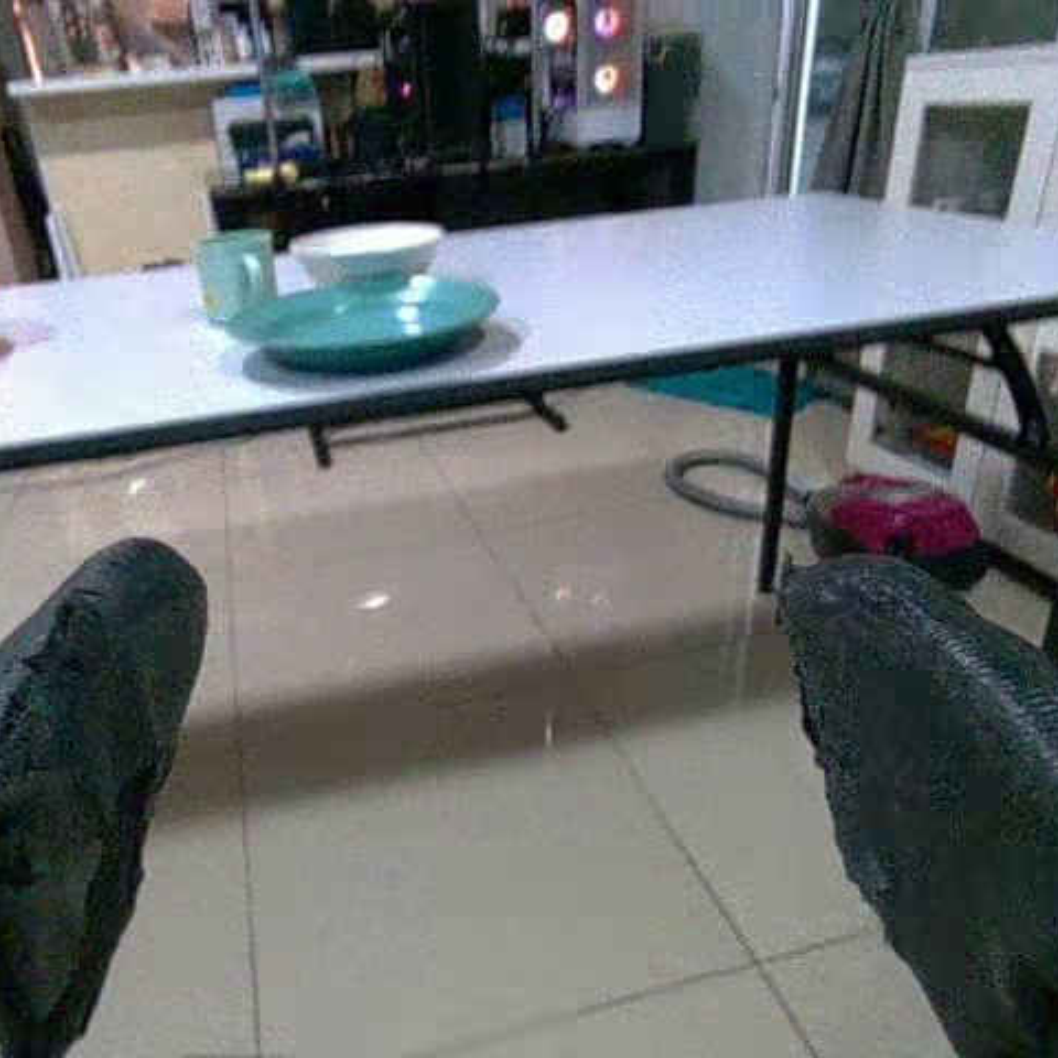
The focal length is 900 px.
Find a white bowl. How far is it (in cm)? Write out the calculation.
Pixel: (375, 254)
Endpoints: (299, 259), (437, 244)
Span in the image = sqrt((437 - 299)^2 + (259 - 244)^2) = 139 px
Physical span ≈ 13.0 cm
Distance = focal length * physical span / span in the image = 900 * 13.0 / 139 = 84.2 cm
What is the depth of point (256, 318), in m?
0.740
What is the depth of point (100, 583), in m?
0.083
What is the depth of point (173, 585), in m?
0.095
